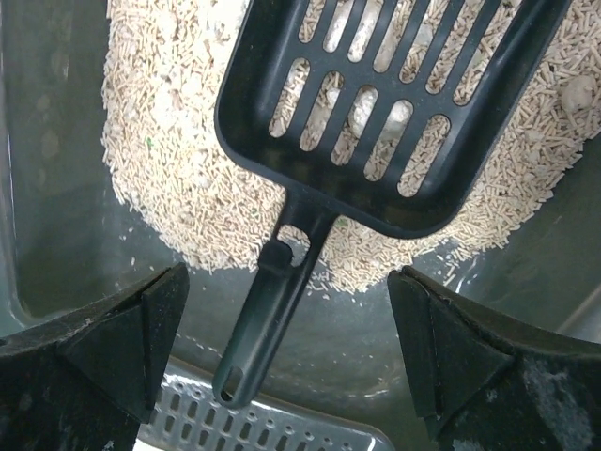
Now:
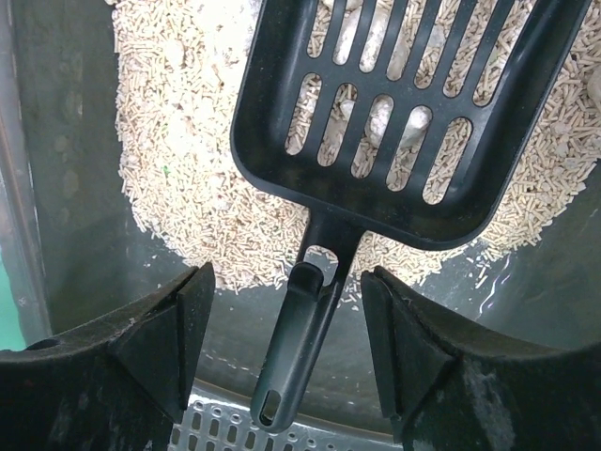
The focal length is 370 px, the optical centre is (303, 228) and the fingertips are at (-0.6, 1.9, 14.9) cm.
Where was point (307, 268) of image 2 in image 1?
[278, 246]
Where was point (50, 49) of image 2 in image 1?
[38, 4]
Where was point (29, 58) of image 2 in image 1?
[15, 11]
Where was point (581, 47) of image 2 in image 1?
[559, 59]
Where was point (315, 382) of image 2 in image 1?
[280, 368]
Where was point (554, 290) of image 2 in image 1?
[516, 294]
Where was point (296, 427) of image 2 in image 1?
[256, 406]
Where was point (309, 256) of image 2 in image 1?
[281, 234]
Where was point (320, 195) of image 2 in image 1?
[298, 178]
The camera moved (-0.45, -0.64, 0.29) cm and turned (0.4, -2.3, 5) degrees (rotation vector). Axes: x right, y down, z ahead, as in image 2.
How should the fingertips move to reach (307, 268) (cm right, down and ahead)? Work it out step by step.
In image 1: (278, 246)
Lens distortion: small
Corrected for the turn = (278, 246) rotated by (-0.4, 2.3, -5) degrees = (295, 250)
Disparity in y = 250 − 268 = -18 px
Pixels from centre = 250 − 228 = 22 px
Depth = (focal length × move down − pixels from centre × move ahead) / disparity = (370 × (-0.64) − 22 × 0.29) / (-18) = (-236.8 − 6.38) / (-18) = -243.18 / (-18) = 13.5 cm
Right of the camera = (x − centre x) × depth / focal length = (307 − 303) × 13.5 / 370 = 0.1 cm
Down from the camera = (y − centre y) × depth / focal length = (268 − 228) × 13.5 / 370 = 1.5 cm
From the fingertips = (right, down, depth) − fingertips = (0.1, 1.5, 13.5) − (-0.6, 1.9, 14.9) = (0.7, -0.4, -1.4) cm
Is that point where the fingertips would close? maybe
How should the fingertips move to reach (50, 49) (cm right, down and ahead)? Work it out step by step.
In image 1: (38, 4)
Lens distortion: small
Corrected for the turn = (38, 4) rotated by (-0.4, 2.3, -5) degrees = (43, 36)
Disparity in y = 36 − 49 = -13 px
Pixels from centre = 36 − 228 = -192 px
Depth = (focal length × move down − pixels from centre × move ahead) / disparity = (370 × (-0.64) − (-192) × 0.29) / (-13) = (-236.8 − (-55.68)) / (-13) = -181.12 / (-13) = 13.9 cm
Right of the camera ≈ -9.7 cm
Down from the camera ≈ -6.8 cm
From the fingertips = (right, down, depth) − fingertips = (-9.7, -6.8, 13.9) − (-0.6, 1.9, 14.9) = (-9.1, -8.7, -1.0) cm
Is that point where the fingertips would close? no
